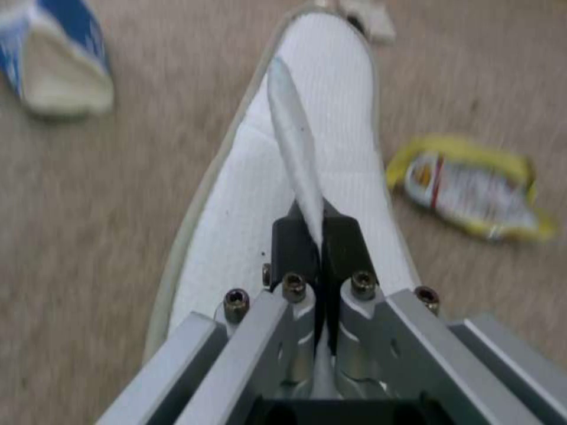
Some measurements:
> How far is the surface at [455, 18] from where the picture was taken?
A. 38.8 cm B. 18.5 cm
A
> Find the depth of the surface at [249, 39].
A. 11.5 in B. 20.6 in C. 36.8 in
A
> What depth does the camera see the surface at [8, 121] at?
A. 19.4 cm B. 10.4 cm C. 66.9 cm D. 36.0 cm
A
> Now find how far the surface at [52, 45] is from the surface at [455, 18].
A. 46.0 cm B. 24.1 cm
A
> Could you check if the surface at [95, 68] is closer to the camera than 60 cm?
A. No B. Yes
B
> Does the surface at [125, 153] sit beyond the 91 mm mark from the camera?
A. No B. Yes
B
